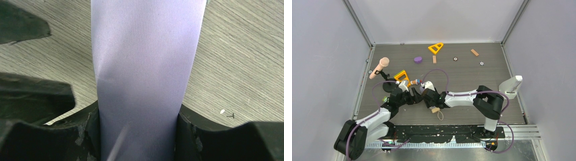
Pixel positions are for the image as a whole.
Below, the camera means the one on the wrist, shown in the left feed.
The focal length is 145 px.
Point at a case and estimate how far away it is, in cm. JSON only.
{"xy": [147, 67], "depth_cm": 7.7}
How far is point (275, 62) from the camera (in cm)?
14.8
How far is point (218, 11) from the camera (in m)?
0.14
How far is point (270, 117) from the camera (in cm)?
16.0
